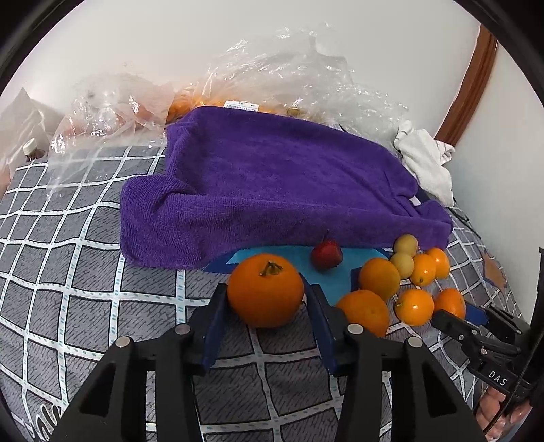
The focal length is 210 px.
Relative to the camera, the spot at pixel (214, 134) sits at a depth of 9 inches.
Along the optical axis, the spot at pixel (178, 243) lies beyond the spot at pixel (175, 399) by 3 inches.
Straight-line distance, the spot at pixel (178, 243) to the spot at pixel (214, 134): 7 inches.
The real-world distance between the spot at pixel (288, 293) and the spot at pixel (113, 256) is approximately 5 inches.
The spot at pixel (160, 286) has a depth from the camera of 5 inches.
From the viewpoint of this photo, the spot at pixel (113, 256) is 5 inches away.
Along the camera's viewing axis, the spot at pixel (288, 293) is 4 inches out.
